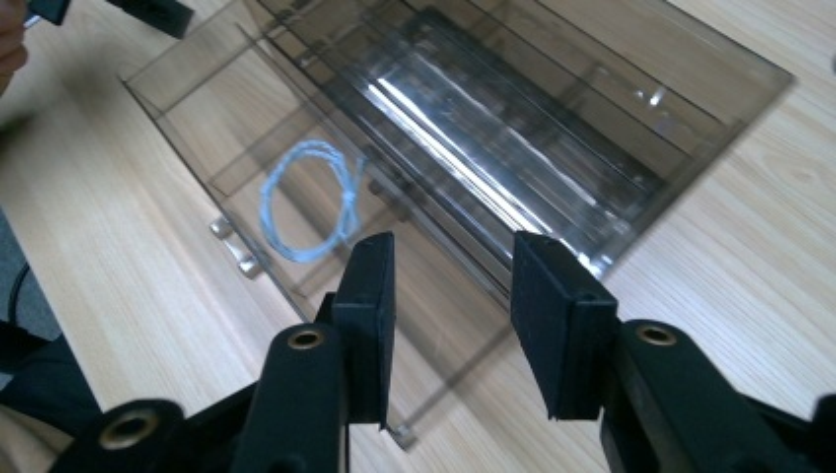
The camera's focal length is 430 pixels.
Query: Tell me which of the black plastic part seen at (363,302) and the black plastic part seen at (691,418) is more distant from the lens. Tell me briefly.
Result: the black plastic part seen at (363,302)
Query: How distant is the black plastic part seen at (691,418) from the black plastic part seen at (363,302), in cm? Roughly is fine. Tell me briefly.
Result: Around 6 cm, point to point.
